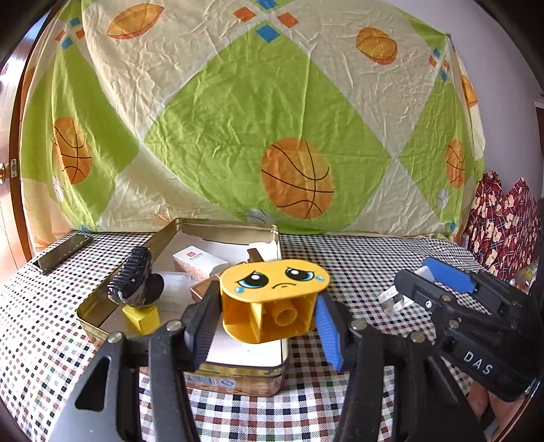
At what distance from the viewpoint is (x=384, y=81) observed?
0.33m

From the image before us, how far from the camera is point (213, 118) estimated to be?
326mm

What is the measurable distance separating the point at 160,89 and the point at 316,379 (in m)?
0.48

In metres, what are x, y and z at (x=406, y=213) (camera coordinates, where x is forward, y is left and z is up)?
(0.463, -0.377, 0.052)

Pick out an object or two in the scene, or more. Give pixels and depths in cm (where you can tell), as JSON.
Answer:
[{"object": "yellow crying-face block", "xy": [273, 299], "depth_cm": 9.5}, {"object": "small yellow block", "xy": [140, 318], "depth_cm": 16.0}, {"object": "white carton", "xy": [199, 262], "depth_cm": 27.6}, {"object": "checked tablecloth", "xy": [356, 258], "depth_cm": 38.5}, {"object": "open gold tin", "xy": [237, 226], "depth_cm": 38.6}, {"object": "dark phone", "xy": [62, 251]}]

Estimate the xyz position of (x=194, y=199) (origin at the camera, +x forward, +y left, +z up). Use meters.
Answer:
(0.407, 0.147, 0.067)

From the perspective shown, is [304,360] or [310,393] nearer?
[310,393]

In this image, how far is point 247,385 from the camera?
12.5 cm

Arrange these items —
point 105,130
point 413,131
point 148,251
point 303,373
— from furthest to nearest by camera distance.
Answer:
1. point 413,131
2. point 105,130
3. point 148,251
4. point 303,373

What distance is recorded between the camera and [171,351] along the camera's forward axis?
6.0 centimetres

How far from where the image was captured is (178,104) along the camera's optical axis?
0.991ft

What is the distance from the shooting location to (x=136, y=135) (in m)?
0.32

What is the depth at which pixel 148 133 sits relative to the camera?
32.1 cm

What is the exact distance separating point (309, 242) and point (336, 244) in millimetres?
60

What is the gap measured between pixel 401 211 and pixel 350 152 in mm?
226

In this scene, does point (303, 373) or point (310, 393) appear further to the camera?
point (303, 373)

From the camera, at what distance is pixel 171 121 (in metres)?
0.31

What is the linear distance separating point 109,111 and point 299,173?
1.410 ft
